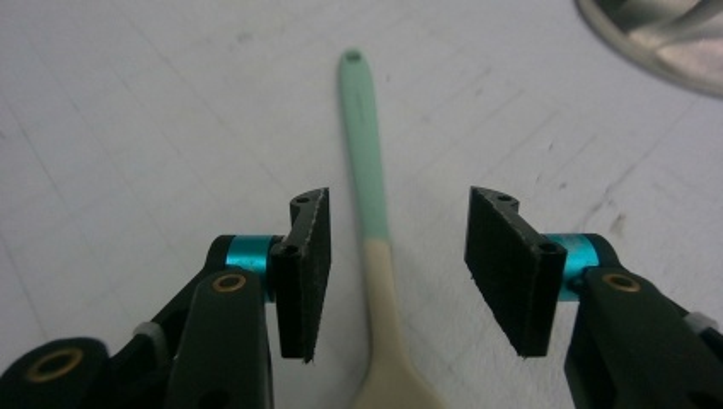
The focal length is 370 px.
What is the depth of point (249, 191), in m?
0.154
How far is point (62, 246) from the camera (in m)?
0.142
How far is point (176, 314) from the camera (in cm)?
6.9
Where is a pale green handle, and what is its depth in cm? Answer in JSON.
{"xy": [355, 72], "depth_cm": 18.6}
